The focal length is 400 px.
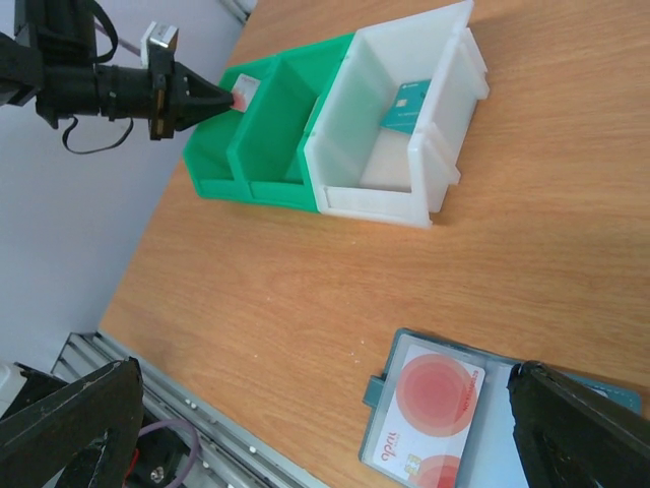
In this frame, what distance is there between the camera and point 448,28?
336mm

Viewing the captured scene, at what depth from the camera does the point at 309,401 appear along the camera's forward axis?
0.35 m

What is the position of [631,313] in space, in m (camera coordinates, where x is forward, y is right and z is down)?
(0.236, 0.185, 0.043)

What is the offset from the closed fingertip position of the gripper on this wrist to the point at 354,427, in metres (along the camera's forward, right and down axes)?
(0.218, 0.025, 0.113)

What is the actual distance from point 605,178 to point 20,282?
777 mm

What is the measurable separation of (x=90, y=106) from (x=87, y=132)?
0.29m

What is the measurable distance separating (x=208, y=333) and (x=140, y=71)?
31.0cm

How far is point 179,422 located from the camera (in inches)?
17.13

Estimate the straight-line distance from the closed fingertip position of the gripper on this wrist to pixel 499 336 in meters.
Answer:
0.22

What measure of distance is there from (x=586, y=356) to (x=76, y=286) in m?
0.74

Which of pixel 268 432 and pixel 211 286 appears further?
pixel 211 286

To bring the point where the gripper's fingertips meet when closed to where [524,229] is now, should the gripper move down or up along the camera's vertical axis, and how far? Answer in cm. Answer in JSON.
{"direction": "up", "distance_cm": 4.3}

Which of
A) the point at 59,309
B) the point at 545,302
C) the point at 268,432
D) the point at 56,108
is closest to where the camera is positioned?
the point at 545,302

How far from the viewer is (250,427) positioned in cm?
37.6

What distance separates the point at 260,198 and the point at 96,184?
40.9 cm

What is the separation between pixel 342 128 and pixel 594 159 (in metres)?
0.21

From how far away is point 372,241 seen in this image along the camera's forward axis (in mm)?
377

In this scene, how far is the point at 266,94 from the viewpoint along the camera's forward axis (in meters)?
0.46

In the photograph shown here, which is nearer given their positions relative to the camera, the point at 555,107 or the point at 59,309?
the point at 555,107

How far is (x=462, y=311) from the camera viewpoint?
0.978 ft

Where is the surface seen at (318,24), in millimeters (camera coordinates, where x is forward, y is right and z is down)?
(615, -6, -335)

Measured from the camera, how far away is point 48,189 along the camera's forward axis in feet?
2.12

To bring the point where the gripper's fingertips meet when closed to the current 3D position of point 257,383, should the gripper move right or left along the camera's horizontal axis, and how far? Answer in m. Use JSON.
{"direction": "left", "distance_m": 0.064}

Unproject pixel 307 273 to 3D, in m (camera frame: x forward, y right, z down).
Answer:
(0.411, -0.015, 0.034)

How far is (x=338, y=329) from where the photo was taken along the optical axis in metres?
0.36

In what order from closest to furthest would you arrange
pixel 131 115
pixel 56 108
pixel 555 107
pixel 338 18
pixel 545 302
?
pixel 545 302, pixel 555 107, pixel 56 108, pixel 131 115, pixel 338 18
